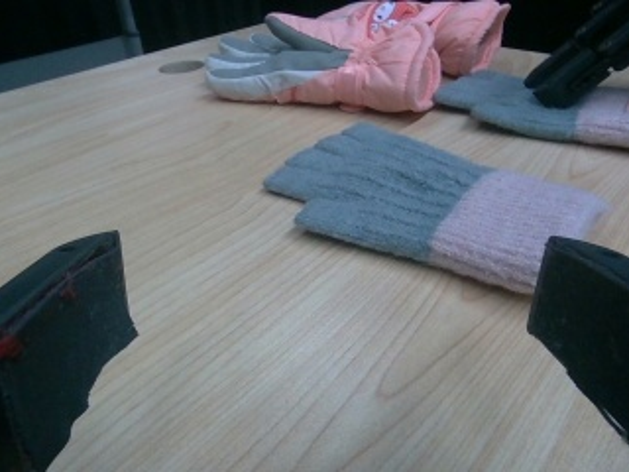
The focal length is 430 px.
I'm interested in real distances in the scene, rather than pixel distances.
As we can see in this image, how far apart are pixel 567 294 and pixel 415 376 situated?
0.252ft

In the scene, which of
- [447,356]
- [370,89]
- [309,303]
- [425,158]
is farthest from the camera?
[370,89]

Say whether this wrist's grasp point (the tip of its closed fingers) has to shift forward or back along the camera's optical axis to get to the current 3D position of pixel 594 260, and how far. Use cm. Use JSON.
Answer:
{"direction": "back", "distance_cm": 3.4}

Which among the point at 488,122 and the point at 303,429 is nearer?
the point at 303,429

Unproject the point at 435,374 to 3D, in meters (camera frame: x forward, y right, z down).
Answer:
(0.150, 0.042, 0.048)

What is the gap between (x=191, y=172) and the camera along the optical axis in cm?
26.9

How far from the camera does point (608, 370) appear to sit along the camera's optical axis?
0.248 feet

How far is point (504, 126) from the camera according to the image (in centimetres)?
30.1

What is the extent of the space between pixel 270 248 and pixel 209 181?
0.258ft

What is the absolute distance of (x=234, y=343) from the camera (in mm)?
160

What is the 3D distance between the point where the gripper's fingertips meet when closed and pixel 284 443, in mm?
60

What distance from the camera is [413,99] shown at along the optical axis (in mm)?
306

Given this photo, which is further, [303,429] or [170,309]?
[170,309]

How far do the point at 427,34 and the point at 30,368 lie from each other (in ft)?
1.099

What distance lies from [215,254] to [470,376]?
0.121m

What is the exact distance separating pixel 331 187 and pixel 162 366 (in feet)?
0.419

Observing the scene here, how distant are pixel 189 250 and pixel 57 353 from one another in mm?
141

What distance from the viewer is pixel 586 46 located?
1.006ft

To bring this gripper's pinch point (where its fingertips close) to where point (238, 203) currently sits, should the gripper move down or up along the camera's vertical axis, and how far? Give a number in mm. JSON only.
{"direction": "up", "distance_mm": 26}

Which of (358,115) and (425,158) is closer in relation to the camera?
(425,158)

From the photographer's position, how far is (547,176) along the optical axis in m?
0.256

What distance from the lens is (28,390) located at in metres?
0.060

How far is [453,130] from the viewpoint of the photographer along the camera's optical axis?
0.308m

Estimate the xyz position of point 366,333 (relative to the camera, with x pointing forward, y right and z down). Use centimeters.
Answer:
(16.5, 2.0, 3.7)

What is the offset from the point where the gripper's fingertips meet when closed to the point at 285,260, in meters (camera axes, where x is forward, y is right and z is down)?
(0.084, -0.016, 0.004)

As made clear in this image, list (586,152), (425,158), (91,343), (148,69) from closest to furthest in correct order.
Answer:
(91,343) < (425,158) < (586,152) < (148,69)

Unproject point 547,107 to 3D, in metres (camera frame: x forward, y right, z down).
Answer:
(0.310, 0.164, -0.091)
